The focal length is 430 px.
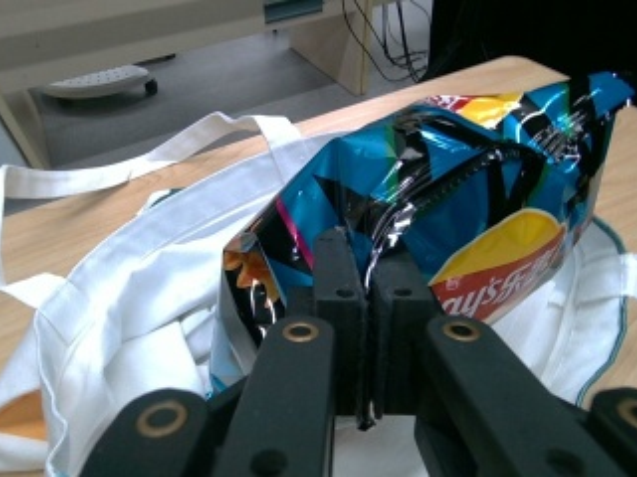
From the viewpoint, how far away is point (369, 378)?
0.087m

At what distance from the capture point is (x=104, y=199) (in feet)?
1.276

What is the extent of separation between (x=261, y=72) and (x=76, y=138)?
786 millimetres

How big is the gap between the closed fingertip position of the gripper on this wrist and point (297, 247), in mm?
28

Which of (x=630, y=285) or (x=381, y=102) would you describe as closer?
(x=630, y=285)

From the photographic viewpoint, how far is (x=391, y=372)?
83 mm

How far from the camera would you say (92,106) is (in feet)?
5.471

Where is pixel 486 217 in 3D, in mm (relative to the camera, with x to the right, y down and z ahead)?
(50, -6, 128)

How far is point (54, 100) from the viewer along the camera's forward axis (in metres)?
1.700

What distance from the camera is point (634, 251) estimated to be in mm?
340

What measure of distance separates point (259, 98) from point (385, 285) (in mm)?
1720

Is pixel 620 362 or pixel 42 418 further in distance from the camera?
pixel 620 362

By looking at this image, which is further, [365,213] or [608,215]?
[608,215]

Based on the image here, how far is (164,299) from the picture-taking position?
0.892 ft

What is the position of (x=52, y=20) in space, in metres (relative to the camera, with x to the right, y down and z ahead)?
(-0.672, -0.552, 1.069)

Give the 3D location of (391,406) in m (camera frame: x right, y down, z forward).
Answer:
(0.014, 0.033, 0.084)

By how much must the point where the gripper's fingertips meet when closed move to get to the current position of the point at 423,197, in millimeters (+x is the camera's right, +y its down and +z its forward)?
(21, -19, 5)

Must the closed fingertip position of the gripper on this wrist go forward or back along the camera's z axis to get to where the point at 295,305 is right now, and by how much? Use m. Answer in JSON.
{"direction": "back", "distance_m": 0.024}

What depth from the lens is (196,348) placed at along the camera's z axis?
0.265 metres

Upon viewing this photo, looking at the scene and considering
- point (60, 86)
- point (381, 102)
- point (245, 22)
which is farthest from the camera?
point (60, 86)

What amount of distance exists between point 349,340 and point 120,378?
201 millimetres

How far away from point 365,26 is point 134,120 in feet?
2.983

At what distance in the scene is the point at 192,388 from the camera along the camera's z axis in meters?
0.239

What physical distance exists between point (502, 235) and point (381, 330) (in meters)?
0.071

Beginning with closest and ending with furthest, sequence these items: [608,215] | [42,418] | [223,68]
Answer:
1. [42,418]
2. [608,215]
3. [223,68]

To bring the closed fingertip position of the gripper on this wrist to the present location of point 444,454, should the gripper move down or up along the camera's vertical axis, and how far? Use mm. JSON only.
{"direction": "down", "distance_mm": 26}
